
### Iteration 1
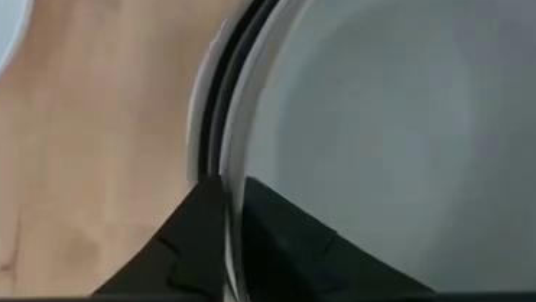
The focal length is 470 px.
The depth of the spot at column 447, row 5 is 0.14 metres.

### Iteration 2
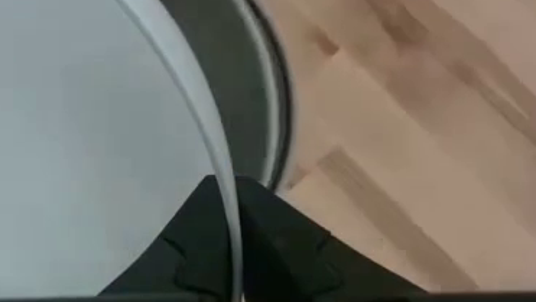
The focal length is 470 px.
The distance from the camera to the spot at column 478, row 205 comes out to 0.31 metres.
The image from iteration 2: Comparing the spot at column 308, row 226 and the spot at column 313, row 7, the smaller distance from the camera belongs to the spot at column 308, row 226.
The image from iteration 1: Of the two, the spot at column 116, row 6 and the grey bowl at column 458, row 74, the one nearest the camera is the grey bowl at column 458, row 74.
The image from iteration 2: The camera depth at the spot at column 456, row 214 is 0.31 metres.
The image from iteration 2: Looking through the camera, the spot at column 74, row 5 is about 0.11 metres away.
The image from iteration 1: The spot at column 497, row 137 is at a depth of 0.16 metres.
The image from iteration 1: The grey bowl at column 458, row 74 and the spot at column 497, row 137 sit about 0.03 metres from each other.
